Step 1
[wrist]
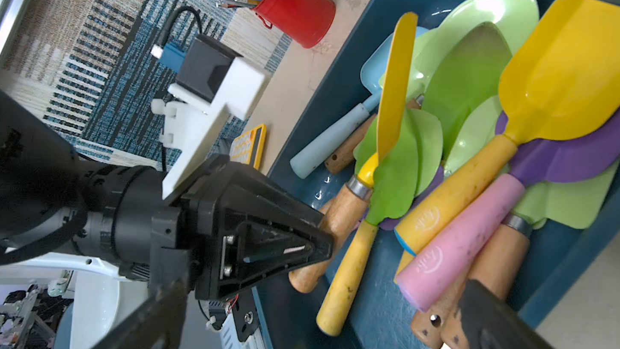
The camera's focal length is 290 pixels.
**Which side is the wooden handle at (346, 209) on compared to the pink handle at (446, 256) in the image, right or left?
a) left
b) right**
a

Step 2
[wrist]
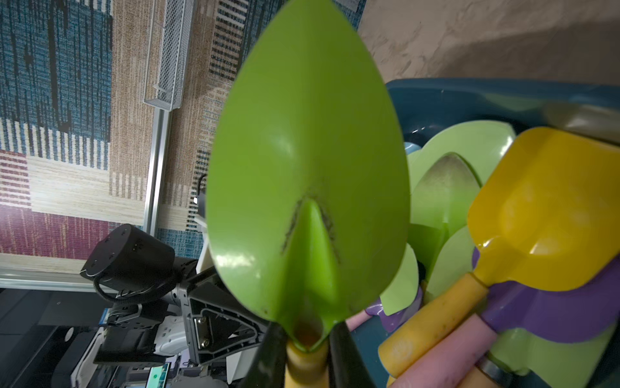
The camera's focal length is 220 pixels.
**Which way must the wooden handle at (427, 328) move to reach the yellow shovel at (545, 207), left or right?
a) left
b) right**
b

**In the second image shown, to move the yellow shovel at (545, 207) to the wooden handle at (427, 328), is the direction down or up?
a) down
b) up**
a

